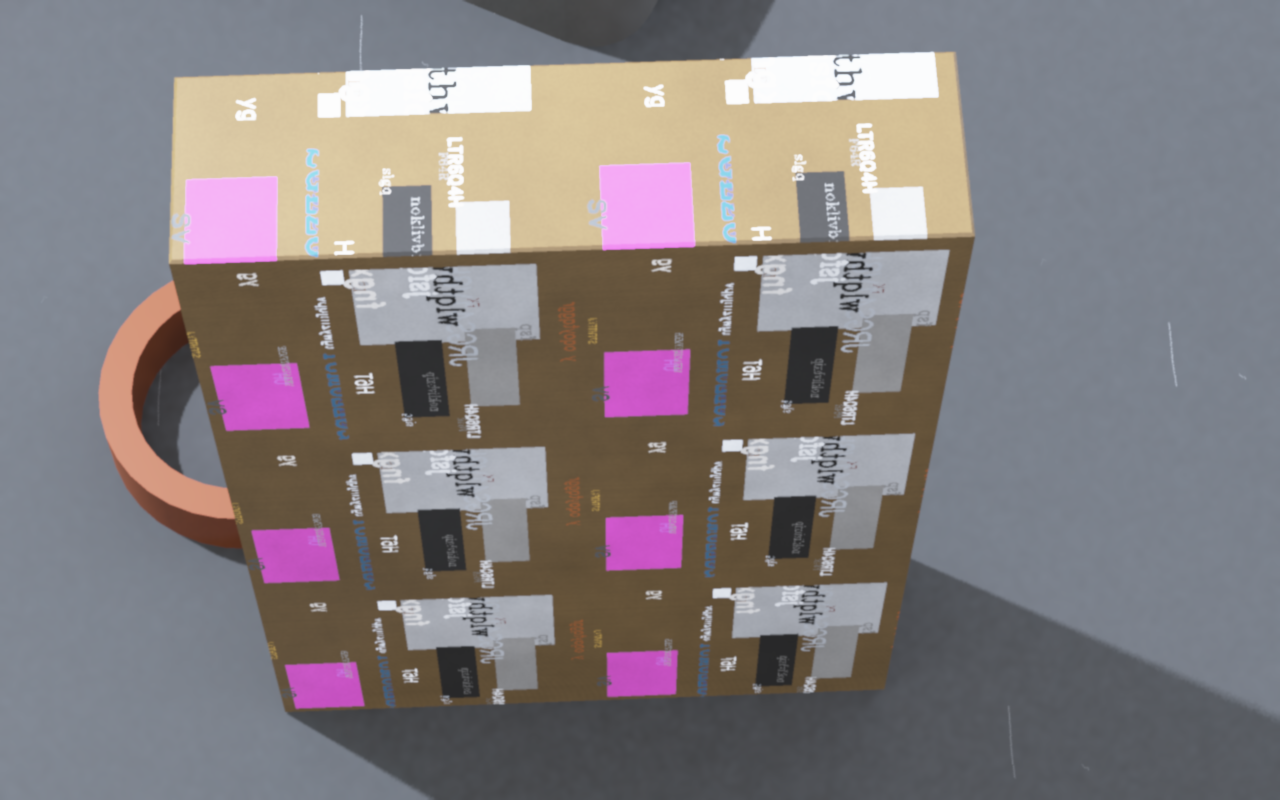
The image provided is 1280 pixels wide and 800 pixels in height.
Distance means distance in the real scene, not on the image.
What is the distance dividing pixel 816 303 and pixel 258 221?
142 mm

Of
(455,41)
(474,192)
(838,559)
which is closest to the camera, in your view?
(474,192)

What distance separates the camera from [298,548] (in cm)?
91.8

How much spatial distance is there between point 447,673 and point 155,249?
20.6 centimetres

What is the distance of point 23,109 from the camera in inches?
44.80

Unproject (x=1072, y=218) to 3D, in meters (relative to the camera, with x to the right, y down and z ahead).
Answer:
(0.154, -0.065, 1.120)

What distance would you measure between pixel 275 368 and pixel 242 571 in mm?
250

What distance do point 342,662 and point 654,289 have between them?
255mm

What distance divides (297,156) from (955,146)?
6.43 inches

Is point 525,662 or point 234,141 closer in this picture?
point 234,141

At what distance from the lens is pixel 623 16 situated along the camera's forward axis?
1.140 meters

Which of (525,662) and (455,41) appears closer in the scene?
(525,662)

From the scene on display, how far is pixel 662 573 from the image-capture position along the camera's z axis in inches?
37.21

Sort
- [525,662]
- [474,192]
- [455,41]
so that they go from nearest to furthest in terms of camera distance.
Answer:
[474,192]
[525,662]
[455,41]

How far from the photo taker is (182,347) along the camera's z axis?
1.094 m

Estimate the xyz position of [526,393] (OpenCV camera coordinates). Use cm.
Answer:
(-3.0, -0.2, 83.6)

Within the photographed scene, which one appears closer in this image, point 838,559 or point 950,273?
point 950,273

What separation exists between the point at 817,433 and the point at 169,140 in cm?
36.0

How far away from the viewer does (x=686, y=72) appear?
79.2 cm

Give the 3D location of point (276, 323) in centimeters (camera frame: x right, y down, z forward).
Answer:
(-9.2, -1.9, 79.6)

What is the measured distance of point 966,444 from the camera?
1079 mm

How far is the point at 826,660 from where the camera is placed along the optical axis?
101.2cm

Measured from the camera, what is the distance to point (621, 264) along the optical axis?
77.6cm
